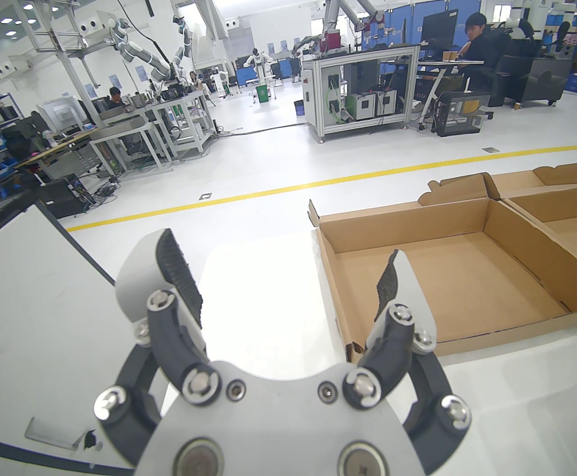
is the camera less than 2m away from point 149,158
No.
Which is at less depth: point 174,282 or point 102,121?
Point 174,282.
Depth of point 324,192 from the viewer?
Around 1.94m.
How far is point 127,70 from where the picture was taken?
Around 3.61m.
Find the distance between point 174,282 and point 428,198.
Around 0.66m.
Distance from camera: which is greater, point 69,129 or point 428,198?
Point 69,129.
Can you measure point 127,70 to point 149,158?
Around 1.69m.
